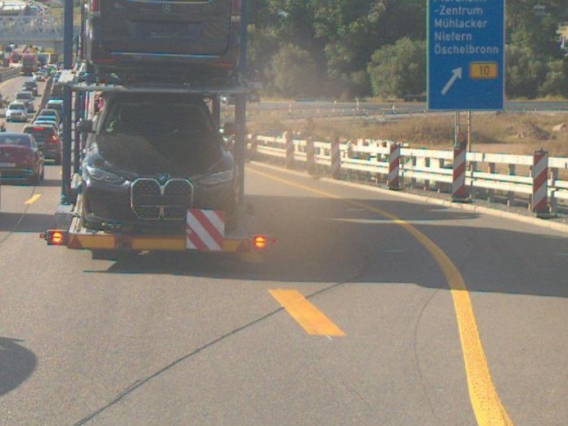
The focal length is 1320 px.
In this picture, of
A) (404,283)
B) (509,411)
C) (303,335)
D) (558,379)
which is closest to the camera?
(509,411)

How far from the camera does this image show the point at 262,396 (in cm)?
785

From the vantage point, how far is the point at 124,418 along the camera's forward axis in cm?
710

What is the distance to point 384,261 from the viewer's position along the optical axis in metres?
16.7

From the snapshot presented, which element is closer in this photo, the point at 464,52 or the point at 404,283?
the point at 404,283

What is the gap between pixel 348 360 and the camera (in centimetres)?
923

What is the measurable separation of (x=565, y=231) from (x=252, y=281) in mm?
9726

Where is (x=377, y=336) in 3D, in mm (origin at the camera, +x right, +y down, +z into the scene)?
(717, 907, 10446)

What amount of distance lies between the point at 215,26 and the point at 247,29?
1.26 feet

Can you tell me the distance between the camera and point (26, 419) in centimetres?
698

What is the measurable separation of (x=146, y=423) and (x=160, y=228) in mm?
11364

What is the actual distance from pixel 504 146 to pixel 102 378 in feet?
76.7

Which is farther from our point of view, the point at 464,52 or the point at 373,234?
the point at 464,52

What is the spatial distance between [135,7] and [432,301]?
16.0ft

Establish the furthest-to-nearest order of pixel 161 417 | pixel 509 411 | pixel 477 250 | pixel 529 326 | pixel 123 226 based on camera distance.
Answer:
pixel 477 250
pixel 123 226
pixel 529 326
pixel 509 411
pixel 161 417

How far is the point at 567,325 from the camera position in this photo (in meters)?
11.5

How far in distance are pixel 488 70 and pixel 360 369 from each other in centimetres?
2638

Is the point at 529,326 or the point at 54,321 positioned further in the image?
the point at 529,326

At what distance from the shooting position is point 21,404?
7.29 meters

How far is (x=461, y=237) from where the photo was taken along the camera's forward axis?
20764 millimetres

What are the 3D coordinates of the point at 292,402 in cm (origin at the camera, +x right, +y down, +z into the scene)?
(4, 103, 770)

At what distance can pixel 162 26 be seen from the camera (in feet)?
49.6

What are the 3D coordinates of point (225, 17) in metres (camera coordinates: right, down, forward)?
(-0.67, -2.14, 15.19)
